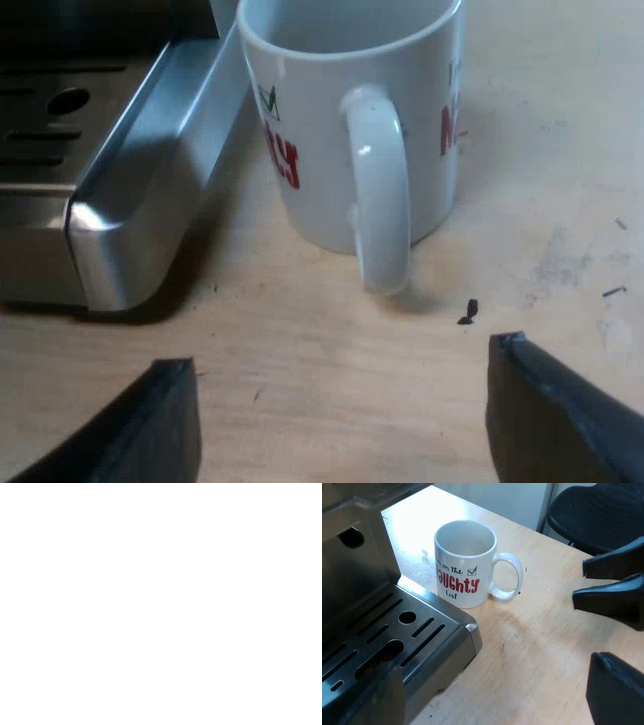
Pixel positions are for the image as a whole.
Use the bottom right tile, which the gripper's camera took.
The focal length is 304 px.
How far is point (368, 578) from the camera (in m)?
0.344
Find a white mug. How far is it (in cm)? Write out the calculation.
Pixel: (465, 563)
Opposite edges: (435, 566), (518, 560)
Span in pixels = √((518 − 435)² + (566 − 560)²) = 83 px
Actual span ≈ 10.8 cm
Distance = focal length × actual span ÷ span in pixels = 304 × 10.8 ÷ 83 = 39.6 cm
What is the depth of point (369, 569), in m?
0.340
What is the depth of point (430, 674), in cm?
30.7
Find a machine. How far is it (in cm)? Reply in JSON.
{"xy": [352, 583], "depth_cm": 32.8}
